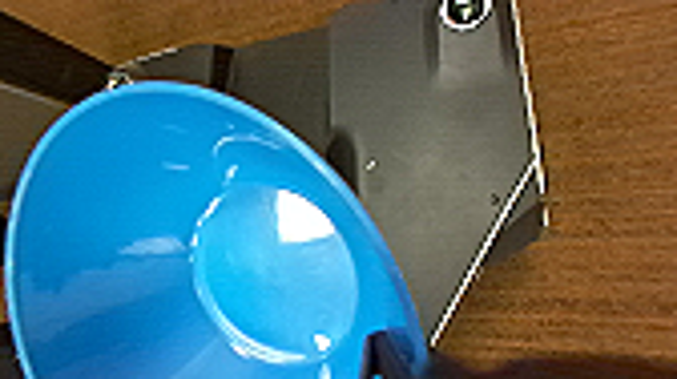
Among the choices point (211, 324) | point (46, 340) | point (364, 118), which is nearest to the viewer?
point (46, 340)

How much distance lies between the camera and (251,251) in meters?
0.185

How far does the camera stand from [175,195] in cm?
18.1

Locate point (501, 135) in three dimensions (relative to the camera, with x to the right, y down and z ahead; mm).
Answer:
(176, -59, 391)

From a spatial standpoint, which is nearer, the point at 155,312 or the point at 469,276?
the point at 155,312

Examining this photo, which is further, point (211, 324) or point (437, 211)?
point (437, 211)

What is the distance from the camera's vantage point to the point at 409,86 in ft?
1.441

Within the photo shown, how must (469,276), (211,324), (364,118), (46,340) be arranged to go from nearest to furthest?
(46,340) → (211,324) → (469,276) → (364,118)

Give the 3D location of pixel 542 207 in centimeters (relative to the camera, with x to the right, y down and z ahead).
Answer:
(22.7, 2.0, 40.4)

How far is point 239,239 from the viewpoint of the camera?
0.189 m

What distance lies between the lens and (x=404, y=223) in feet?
1.309

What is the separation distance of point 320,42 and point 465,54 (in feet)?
0.719

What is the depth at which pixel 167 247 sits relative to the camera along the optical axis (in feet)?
0.619

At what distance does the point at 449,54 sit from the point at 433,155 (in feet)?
0.415

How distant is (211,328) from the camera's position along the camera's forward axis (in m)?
0.194

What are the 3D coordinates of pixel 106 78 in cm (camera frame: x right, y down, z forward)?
(-41.1, -19.8, 64.7)

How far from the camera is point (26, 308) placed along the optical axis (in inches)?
6.12

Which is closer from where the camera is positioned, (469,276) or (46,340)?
(46,340)

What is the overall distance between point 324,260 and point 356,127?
301mm

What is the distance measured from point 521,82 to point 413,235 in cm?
20.6

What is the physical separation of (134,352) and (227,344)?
0.043 meters

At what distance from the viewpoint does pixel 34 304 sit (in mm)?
157
